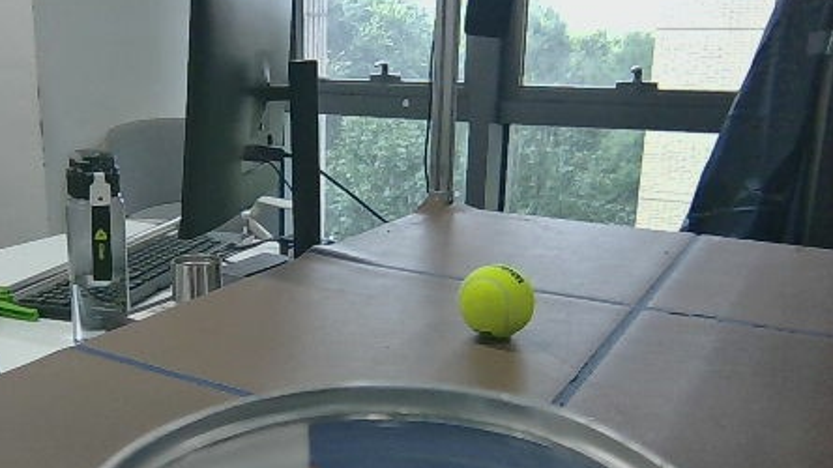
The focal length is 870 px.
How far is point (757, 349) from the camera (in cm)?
76.6
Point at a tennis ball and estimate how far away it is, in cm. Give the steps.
Position in the image: (496, 302)
Endpoints: (459, 301), (534, 301)
Size in the image = 534 - 459 = 75 px
Physical size ≈ 6.5 cm
Depth = focal length * physical size / size in the image = 870 * 6.5 / 75 = 75.4 cm
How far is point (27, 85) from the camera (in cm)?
229.2
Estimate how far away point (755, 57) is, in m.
2.106
